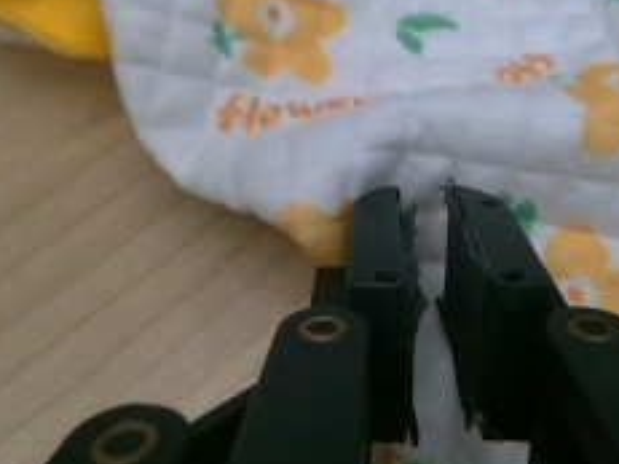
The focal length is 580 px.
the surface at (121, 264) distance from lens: 12.8 centimeters.
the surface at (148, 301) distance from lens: 12.4 centimeters.
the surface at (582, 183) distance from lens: 9.4 centimeters.
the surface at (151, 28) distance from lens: 10.6 centimeters.
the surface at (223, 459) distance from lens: 6.7 centimeters.
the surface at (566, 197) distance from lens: 9.6 centimeters.
